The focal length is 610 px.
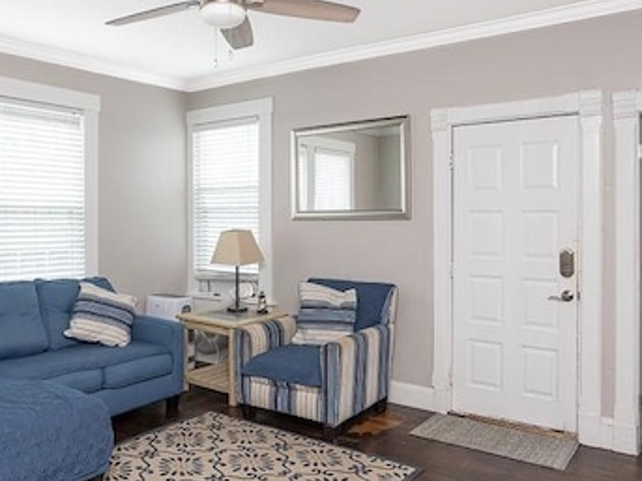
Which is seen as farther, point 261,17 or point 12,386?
point 261,17

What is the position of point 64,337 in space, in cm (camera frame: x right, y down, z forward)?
(-177, 67, 399)

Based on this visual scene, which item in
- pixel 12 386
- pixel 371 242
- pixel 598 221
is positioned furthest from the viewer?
pixel 371 242

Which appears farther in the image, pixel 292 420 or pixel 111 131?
pixel 111 131

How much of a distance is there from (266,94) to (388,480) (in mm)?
3238

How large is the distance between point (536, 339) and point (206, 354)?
8.75 feet

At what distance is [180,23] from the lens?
3.87 metres

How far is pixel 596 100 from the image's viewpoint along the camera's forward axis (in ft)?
12.5

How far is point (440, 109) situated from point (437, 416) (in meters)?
2.12

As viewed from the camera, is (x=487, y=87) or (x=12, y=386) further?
(x=487, y=87)

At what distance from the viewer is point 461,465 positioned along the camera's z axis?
11.4 feet

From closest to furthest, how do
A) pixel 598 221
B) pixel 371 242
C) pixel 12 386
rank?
1. pixel 12 386
2. pixel 598 221
3. pixel 371 242

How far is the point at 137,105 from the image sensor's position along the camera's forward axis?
16.8 feet

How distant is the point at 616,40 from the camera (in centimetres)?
375

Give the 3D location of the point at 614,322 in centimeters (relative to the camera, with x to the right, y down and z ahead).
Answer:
(172, 49, 382)

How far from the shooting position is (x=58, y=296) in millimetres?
4076

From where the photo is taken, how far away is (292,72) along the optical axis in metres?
4.96

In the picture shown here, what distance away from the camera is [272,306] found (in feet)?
16.6

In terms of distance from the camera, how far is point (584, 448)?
150 inches

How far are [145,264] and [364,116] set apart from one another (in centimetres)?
226

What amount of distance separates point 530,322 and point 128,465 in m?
2.64

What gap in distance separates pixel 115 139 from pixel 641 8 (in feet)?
12.4

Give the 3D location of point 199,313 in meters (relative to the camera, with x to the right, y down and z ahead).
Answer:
(-0.98, 0.58, 4.76)
